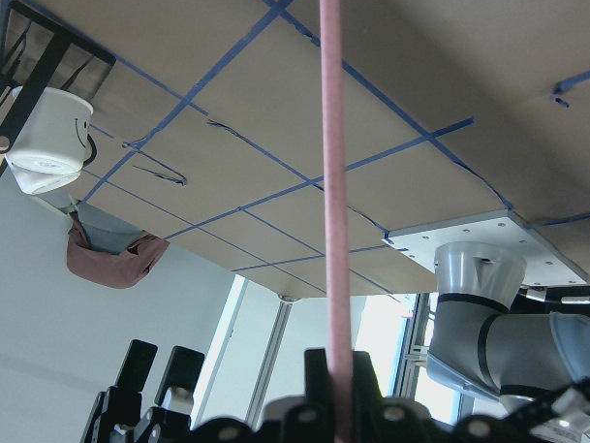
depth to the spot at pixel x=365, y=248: 93.4 cm
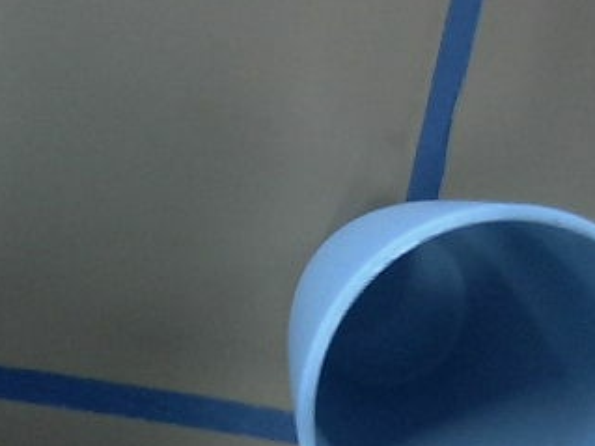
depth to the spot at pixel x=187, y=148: 27.0 cm
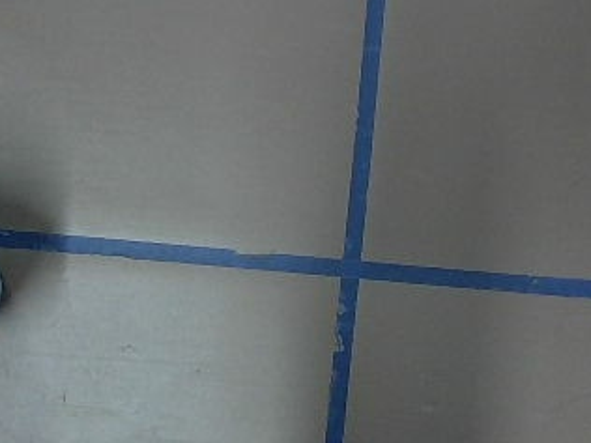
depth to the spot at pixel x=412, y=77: 47.2 cm
